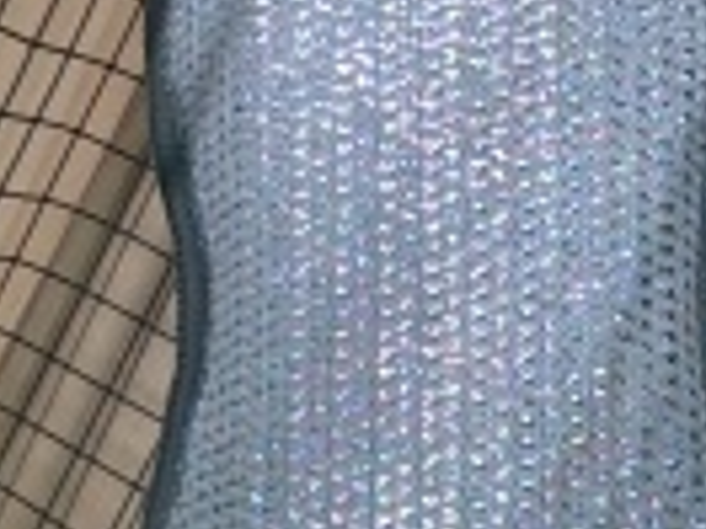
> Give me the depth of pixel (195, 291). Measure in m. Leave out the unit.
0.187
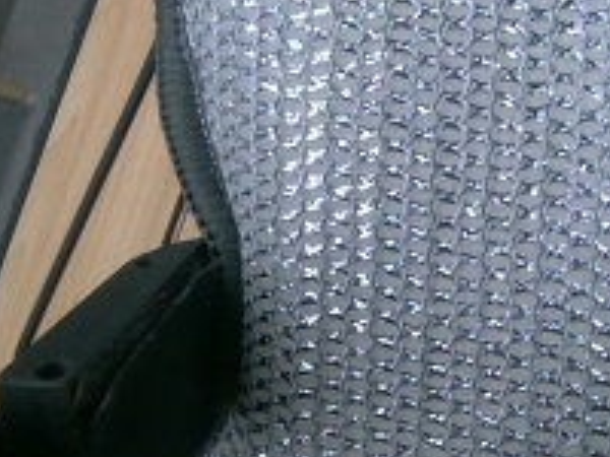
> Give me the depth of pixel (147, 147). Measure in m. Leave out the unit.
0.375
